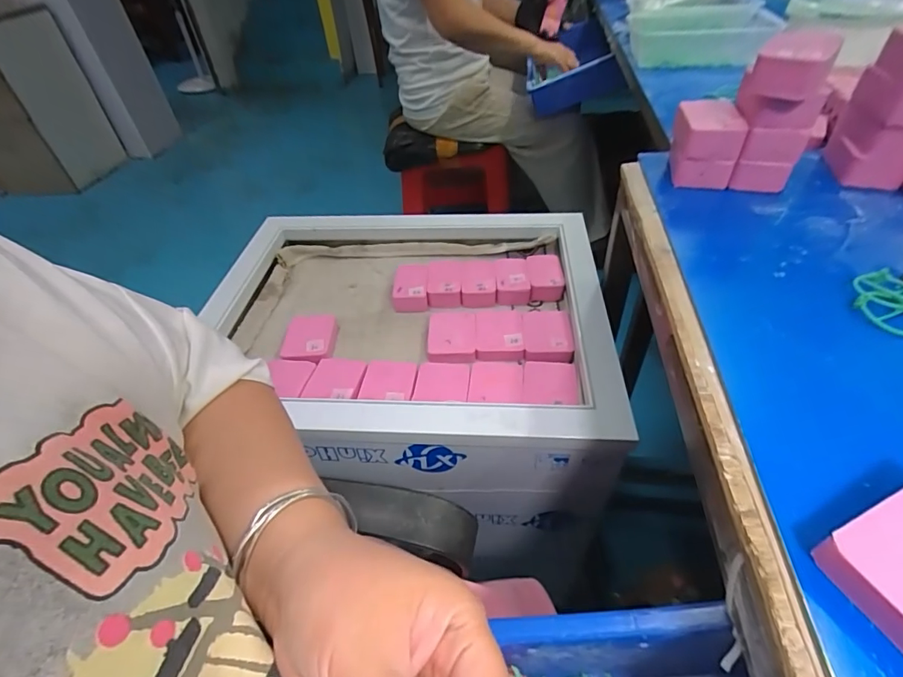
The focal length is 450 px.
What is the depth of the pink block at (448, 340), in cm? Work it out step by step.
Opposite edges: (451, 311), (451, 362)
Real size ≈ 6.3 cm
Size in the image = 362 - 311 = 51 px
Distance = focal length · real size / size in the image = 450 · 6.3 / 51 = 55.6 cm
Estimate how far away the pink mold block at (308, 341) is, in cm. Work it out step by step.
Opposite edges: (283, 338), (336, 338)
Real size ≈ 6.6 cm
Size in the image = 336 - 283 = 53 px
Distance = focal length · real size / size in the image = 450 · 6.6 / 53 = 56.0 cm
